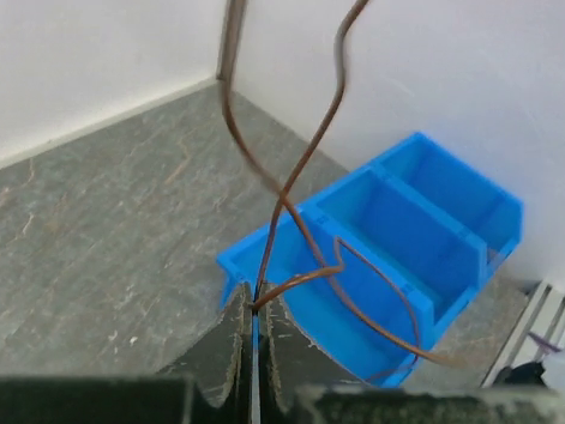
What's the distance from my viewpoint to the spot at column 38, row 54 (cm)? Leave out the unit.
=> 66.5
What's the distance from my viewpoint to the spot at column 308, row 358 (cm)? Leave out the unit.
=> 8.7
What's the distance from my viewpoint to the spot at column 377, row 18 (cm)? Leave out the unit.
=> 77.1
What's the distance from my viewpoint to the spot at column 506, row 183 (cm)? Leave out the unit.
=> 75.7
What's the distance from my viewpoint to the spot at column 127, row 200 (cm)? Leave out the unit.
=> 70.0
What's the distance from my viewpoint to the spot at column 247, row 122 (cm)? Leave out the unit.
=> 90.6
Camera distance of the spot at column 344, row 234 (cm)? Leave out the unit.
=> 59.7
